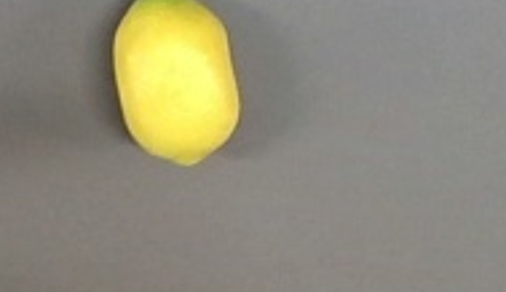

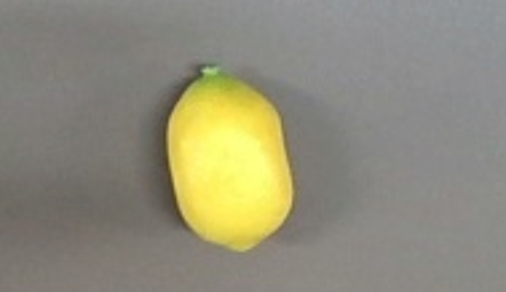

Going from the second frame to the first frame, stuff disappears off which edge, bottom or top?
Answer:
Top.
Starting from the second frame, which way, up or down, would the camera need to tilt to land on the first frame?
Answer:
Down.
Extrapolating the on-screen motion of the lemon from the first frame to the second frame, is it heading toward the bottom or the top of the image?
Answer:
The bottom.
